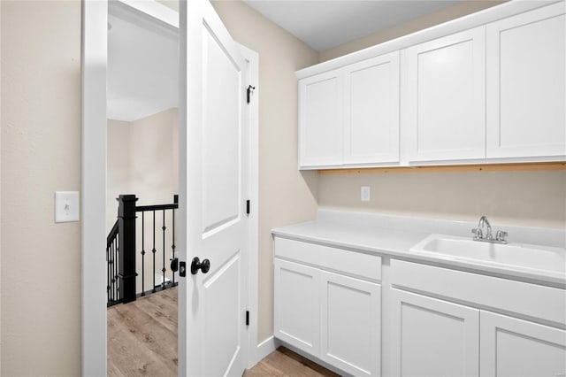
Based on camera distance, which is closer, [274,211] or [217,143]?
[217,143]

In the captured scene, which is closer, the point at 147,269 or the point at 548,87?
the point at 548,87

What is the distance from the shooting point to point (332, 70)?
212cm

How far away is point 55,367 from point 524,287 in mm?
1870

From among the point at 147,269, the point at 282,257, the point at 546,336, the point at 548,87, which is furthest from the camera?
the point at 147,269

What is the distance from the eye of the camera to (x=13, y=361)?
932 mm

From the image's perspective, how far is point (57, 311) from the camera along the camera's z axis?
3.34 feet

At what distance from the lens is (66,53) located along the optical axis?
1.04 m

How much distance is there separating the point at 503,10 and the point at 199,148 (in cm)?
169

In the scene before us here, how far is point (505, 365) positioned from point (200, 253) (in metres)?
1.41

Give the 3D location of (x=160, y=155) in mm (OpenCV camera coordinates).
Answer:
(-2121, -574, 4770)

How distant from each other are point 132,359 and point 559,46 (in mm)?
3183

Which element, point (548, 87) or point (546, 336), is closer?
point (546, 336)

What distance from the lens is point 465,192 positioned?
1864mm

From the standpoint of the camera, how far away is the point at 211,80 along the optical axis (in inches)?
49.1

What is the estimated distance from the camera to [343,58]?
2020 mm

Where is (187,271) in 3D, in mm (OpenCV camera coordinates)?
(-360, 310, 1033)

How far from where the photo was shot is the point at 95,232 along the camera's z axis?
1084mm

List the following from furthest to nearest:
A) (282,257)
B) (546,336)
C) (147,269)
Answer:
(147,269)
(282,257)
(546,336)

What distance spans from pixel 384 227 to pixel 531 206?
0.90 metres

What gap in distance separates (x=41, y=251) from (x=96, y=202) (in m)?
0.24

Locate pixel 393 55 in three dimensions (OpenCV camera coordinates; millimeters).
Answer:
(726, -878, 1816)

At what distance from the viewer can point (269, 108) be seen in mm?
2066
